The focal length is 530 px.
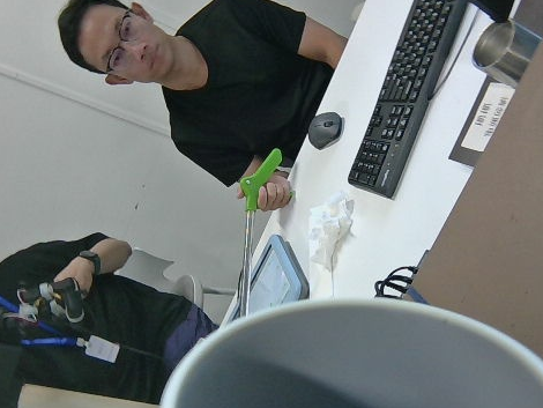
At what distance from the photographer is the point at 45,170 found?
7.423 feet

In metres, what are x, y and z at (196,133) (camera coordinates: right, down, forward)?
(-0.193, -0.183, 1.410)

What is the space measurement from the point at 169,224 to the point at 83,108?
2.022 ft

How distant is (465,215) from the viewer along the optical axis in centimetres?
53.7

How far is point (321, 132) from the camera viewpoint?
3.597ft

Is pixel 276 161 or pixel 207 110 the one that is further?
pixel 207 110

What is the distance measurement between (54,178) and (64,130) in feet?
0.684

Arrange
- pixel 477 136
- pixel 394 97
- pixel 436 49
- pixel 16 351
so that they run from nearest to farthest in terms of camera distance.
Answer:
pixel 477 136 → pixel 436 49 → pixel 394 97 → pixel 16 351

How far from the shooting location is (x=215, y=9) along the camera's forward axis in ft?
4.358

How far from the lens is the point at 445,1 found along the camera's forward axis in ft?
2.757

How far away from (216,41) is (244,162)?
0.314 m

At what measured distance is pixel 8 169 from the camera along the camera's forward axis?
7.288 feet

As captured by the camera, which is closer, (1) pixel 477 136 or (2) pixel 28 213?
(1) pixel 477 136

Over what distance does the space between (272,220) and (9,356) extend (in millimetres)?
633

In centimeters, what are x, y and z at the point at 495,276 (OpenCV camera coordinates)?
(20.4, 6.6, 47.8)

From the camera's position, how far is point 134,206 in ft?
7.887

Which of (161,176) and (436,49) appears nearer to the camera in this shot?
(436,49)

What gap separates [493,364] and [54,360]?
5.241ft

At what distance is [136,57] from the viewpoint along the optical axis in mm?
1260

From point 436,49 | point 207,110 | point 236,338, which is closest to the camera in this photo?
point 236,338

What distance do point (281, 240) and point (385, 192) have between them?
325mm

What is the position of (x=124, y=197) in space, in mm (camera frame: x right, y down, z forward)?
(-645, -29, 2381)

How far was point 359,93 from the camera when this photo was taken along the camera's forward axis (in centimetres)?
105.1
